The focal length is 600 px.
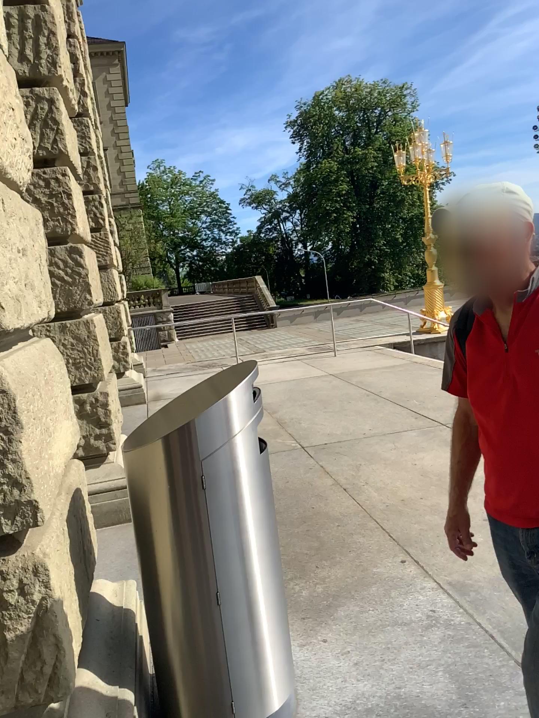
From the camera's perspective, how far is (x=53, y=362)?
222 cm

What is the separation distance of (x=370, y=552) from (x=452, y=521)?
5.65ft

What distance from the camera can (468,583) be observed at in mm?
2855

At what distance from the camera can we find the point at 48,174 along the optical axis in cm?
395

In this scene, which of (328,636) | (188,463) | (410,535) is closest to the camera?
(188,463)

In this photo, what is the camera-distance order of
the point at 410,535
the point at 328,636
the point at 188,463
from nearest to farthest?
the point at 188,463 → the point at 328,636 → the point at 410,535

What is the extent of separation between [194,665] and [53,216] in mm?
3075

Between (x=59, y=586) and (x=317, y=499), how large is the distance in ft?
8.50

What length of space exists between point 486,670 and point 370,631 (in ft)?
1.64

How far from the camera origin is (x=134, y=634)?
87.4 inches

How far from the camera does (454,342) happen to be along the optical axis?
1.60 m

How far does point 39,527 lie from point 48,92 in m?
3.32

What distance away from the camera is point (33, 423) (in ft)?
5.98

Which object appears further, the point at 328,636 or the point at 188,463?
the point at 328,636

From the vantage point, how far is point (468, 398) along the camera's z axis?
1.55m

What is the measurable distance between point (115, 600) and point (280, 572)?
3.30ft

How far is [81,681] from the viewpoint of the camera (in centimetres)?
185

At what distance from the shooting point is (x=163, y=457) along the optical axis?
187 centimetres

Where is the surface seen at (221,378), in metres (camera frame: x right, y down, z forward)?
(-0.16, 0.10, 2.12)

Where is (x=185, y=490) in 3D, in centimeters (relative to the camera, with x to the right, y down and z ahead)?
(-26, 44, 188)

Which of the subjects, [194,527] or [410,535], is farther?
[410,535]

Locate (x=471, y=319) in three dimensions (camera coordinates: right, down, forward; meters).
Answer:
(0.53, -0.08, 1.55)
